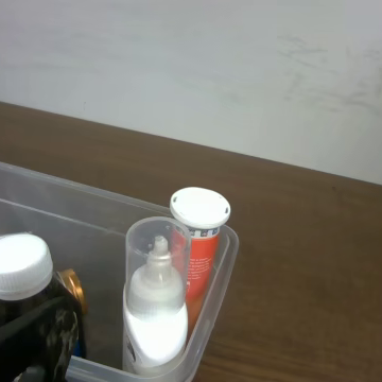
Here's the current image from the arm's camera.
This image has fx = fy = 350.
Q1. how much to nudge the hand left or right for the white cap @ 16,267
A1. 11.1cm left, approximately.

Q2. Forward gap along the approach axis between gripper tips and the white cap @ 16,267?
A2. Roughly 6.6cm.

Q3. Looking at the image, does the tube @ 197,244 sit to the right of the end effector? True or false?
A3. false

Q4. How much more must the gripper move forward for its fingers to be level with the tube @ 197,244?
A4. About 9.1cm, forward only.

